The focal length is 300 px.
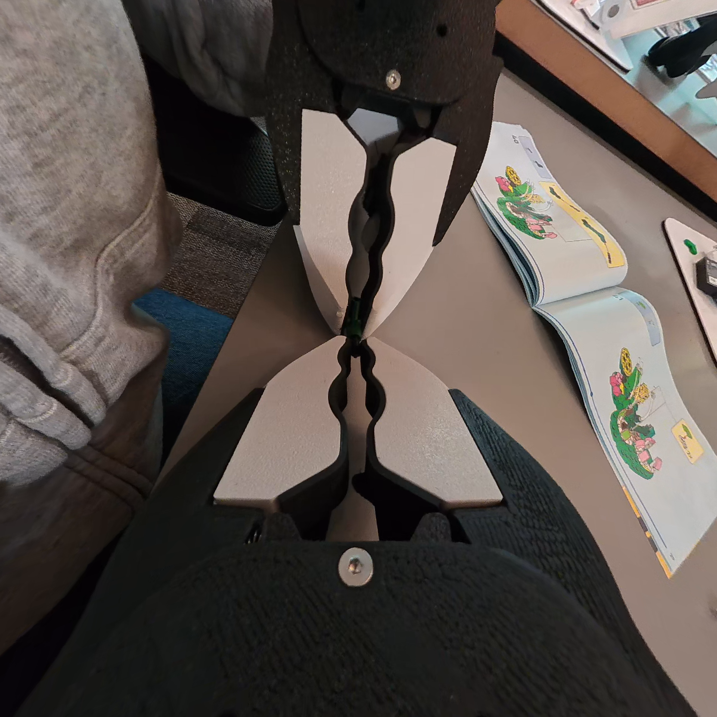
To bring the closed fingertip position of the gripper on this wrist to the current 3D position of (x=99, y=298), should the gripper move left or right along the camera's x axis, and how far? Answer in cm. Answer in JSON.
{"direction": "left", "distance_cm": 8.1}

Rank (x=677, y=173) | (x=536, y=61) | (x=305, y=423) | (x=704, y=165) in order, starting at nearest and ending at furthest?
(x=305, y=423) < (x=536, y=61) < (x=704, y=165) < (x=677, y=173)

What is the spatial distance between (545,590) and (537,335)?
212 mm

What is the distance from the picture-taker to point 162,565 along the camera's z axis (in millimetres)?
54

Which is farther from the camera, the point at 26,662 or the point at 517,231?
the point at 517,231

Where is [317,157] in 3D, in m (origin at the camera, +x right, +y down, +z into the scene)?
(-0.016, -0.080, 0.119)

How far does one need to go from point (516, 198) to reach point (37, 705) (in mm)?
347

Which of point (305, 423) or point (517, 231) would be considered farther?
point (517, 231)

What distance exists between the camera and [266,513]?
0.205ft

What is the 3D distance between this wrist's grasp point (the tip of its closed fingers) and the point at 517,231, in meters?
0.184

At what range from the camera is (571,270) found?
0.240 meters

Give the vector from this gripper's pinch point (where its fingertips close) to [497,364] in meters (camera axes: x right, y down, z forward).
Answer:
(0.093, 0.012, 0.055)

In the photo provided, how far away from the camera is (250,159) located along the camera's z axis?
0.208 meters

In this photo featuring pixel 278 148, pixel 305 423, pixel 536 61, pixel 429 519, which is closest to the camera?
pixel 429 519

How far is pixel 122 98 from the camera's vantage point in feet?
0.314

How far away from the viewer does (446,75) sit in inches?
4.50

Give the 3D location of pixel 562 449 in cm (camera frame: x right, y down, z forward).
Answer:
(13.3, 5.9, 19.5)

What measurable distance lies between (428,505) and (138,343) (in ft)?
0.435

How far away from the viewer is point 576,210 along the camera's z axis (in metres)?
0.287

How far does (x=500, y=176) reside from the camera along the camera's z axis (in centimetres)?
27.1

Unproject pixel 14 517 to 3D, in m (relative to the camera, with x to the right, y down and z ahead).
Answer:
(-0.155, 0.072, 0.136)

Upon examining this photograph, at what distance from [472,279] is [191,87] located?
217mm

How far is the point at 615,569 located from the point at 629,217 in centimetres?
37.4

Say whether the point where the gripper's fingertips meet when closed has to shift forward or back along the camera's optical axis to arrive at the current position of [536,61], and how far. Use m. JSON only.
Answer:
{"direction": "forward", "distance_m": 0.205}

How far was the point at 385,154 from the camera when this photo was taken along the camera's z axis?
0.147m

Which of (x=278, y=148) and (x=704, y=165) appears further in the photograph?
(x=704, y=165)

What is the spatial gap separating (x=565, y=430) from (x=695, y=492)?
0.133 metres
